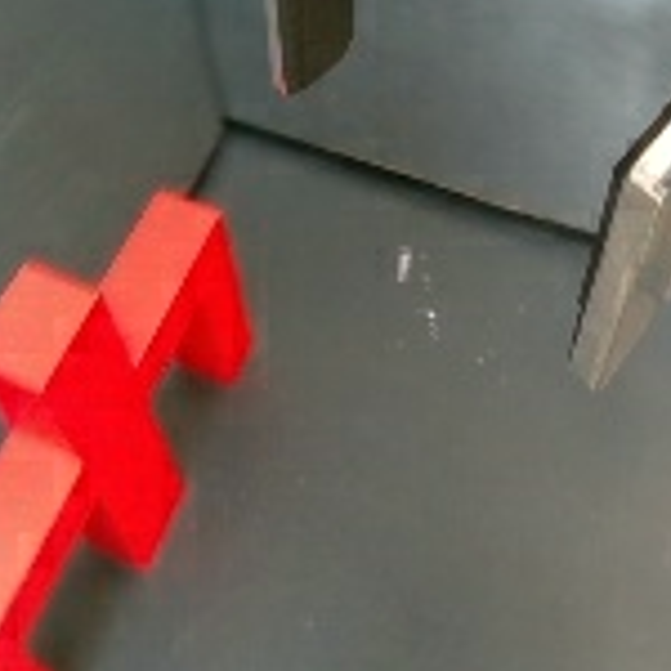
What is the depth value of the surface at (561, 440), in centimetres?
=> 30.0
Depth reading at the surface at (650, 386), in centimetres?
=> 30.7
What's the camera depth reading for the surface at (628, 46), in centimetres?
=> 32.5
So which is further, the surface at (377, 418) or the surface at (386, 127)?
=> surface at (386, 127)
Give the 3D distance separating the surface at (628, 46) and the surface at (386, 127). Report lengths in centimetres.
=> 12.5
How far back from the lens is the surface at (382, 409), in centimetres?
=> 31.7
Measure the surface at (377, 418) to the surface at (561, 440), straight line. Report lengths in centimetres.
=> 8.1
